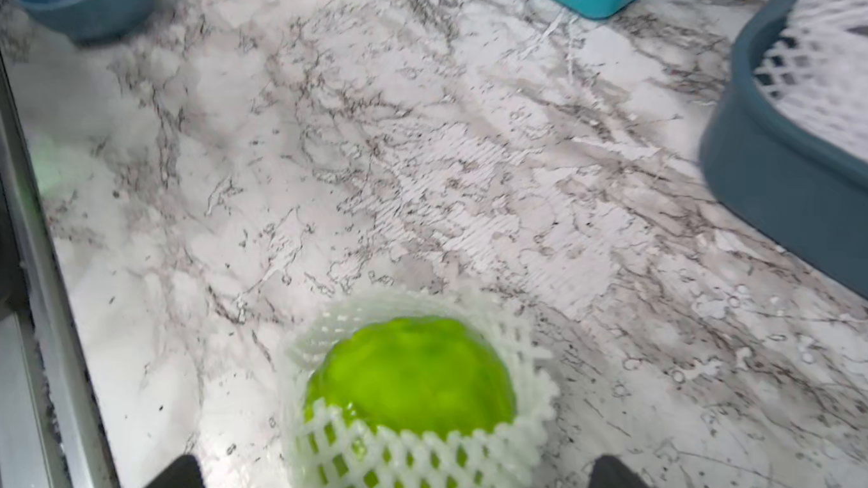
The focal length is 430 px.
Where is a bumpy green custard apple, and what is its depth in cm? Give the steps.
Location: (409, 374)
Endpoints: (323, 362), (512, 387)
Size in the image = sqrt((512 - 323)^2 + (387 - 362)^2) = 191 px
Actual size: about 6.3 cm
Depth = focal length * actual size / size in the image = 430 * 6.3 / 191 = 14.2 cm
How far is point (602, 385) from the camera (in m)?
0.197
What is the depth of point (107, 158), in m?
0.310
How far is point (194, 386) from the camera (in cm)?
21.9
